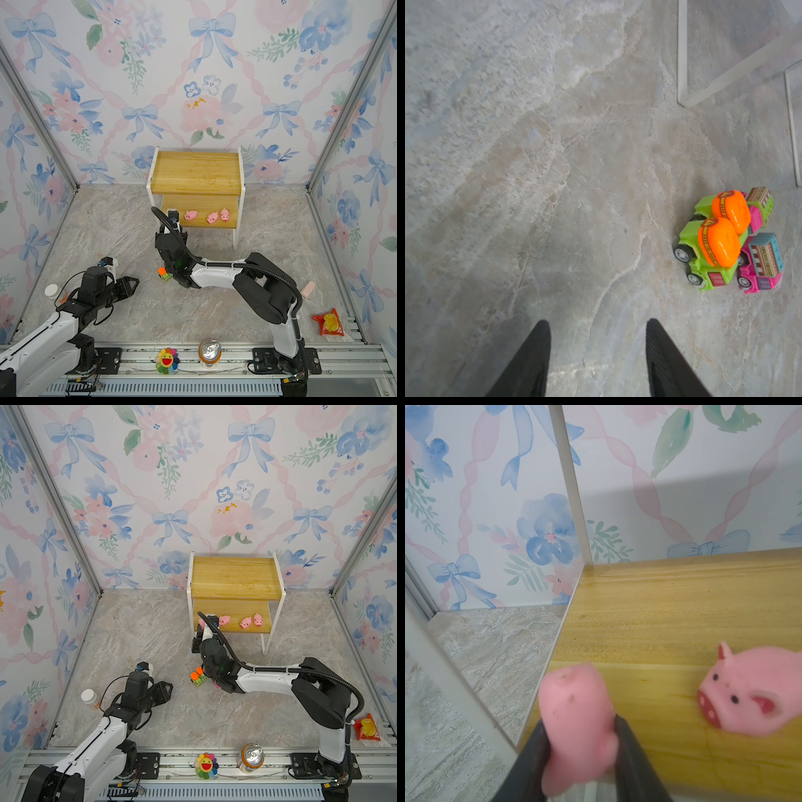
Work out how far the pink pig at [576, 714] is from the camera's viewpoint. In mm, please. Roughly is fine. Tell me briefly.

Depth: 81 mm.

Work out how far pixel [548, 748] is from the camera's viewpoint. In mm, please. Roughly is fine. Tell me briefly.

Depth: 82 mm.

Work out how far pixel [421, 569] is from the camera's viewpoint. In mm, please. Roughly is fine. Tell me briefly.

Depth: 520 mm.

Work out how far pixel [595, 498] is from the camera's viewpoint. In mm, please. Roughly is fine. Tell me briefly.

Depth: 413 mm.

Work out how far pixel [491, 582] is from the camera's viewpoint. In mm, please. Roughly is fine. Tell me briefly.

Depth: 526 mm.

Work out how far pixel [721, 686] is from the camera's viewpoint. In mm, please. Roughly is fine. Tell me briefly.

Depth: 104 mm.

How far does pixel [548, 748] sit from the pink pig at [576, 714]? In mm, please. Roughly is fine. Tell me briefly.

About 16 mm, straight-line.

